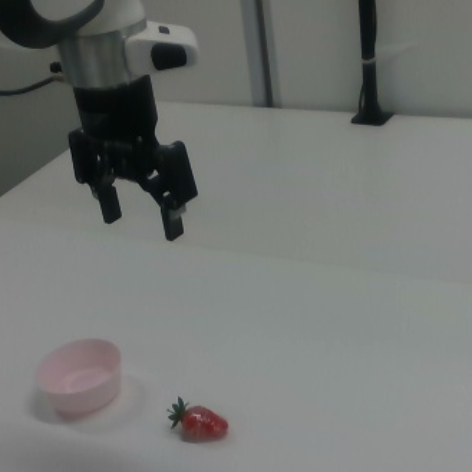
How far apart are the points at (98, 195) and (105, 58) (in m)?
0.181
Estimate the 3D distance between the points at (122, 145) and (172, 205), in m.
0.077
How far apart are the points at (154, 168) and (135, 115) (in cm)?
6.5
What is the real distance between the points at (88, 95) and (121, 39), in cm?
6.7
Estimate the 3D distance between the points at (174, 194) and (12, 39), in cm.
21.7
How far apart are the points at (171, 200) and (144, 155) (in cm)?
5.0
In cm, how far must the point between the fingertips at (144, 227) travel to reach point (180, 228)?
5.6
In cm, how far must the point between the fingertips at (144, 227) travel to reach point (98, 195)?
6.0
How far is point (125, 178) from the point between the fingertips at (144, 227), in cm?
6.3
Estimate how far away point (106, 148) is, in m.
0.880
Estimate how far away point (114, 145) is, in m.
0.871
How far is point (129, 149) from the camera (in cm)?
85.9
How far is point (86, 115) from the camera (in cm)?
83.2
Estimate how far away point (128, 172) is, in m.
0.868
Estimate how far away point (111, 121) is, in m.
0.825
